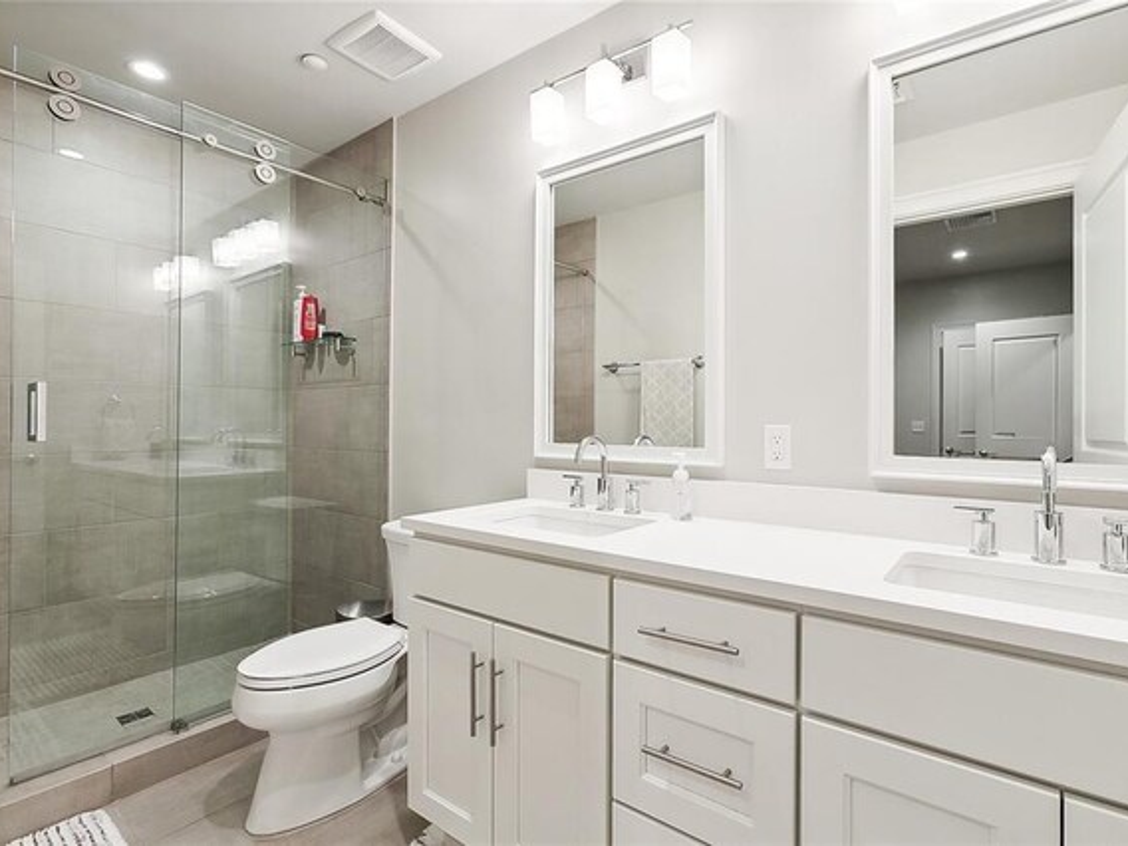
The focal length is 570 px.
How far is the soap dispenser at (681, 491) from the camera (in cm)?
153.5
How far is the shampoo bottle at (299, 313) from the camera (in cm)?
248.0
